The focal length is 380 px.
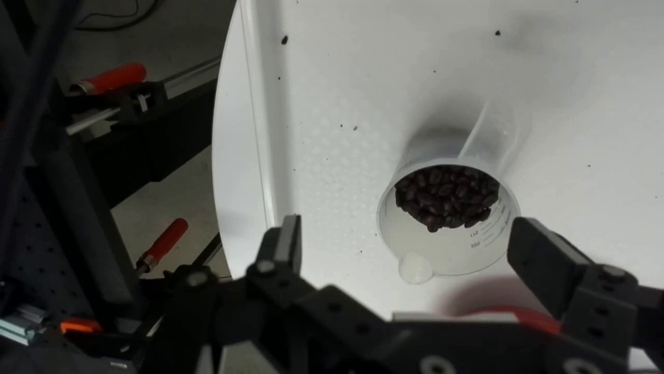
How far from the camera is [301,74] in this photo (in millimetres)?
301

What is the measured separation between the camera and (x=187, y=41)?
3.593ft

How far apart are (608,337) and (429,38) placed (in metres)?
0.229

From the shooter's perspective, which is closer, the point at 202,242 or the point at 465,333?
the point at 465,333

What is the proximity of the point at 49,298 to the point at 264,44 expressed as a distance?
0.324m

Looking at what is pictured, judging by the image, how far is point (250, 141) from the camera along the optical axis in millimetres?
345

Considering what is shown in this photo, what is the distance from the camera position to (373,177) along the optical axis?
1.078 ft

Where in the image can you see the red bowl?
[539,319]

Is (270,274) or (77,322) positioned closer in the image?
(270,274)

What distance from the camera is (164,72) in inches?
45.50

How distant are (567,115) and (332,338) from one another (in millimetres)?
263

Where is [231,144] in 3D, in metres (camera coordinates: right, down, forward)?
(-0.094, -0.039, 0.352)

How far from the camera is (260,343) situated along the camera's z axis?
11.3 centimetres

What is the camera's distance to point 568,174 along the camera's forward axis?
0.947 feet

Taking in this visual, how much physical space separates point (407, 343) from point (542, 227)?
99mm

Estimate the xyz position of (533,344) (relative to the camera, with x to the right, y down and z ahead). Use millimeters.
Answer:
(47, 37, 89)

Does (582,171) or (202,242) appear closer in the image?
(582,171)

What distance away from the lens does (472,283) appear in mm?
357
